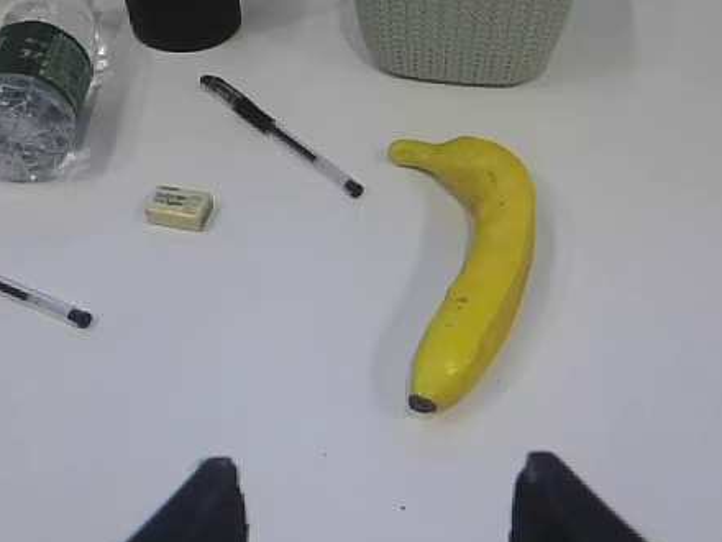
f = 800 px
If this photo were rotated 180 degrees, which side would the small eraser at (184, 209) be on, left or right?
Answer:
right
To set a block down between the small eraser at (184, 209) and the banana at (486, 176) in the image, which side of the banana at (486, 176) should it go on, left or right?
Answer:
left
